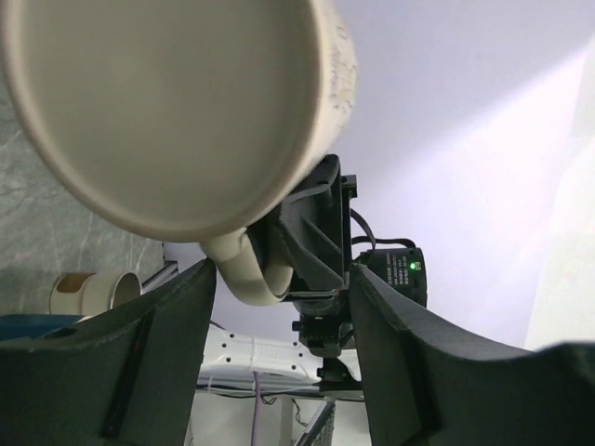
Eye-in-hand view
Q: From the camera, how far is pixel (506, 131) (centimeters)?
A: 76.3 centimeters
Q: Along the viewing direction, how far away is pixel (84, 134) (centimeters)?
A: 10.2 centimeters
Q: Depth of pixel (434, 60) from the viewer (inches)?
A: 28.7 inches
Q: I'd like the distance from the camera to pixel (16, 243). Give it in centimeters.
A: 39.1 centimeters
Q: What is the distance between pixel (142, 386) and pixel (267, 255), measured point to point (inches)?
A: 4.1 inches
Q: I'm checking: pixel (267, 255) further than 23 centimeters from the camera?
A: no
